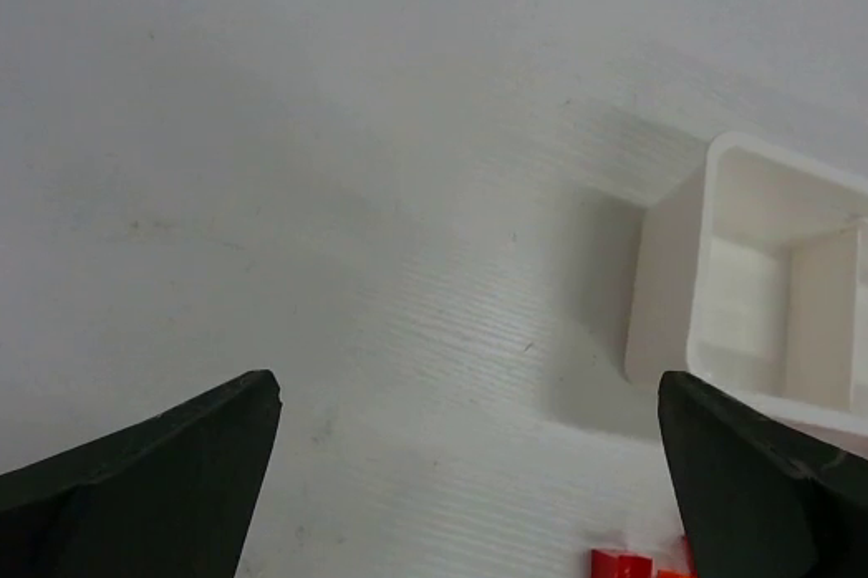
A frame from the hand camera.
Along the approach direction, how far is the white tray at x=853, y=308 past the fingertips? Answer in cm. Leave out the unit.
8.4

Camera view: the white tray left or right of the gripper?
right

